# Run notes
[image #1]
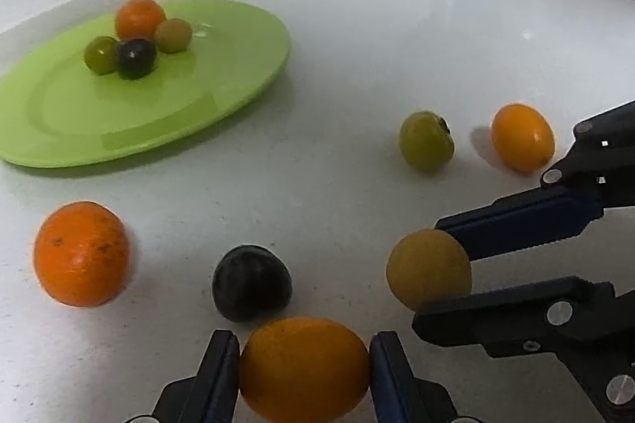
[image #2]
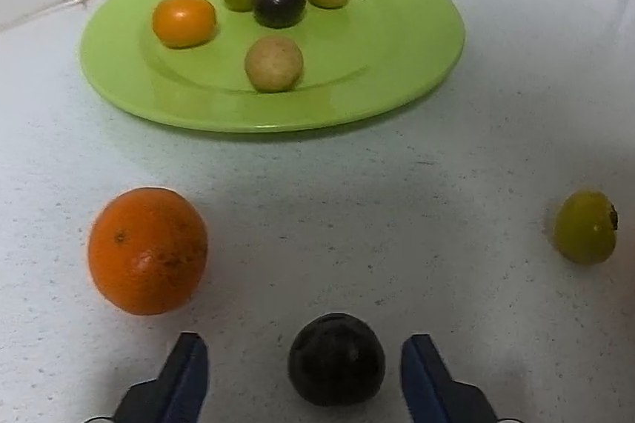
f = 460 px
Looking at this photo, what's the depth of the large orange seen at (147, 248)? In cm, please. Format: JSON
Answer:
{"answer_cm": 12.7}
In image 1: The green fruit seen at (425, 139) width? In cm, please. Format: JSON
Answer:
{"answer_cm": 2.6}
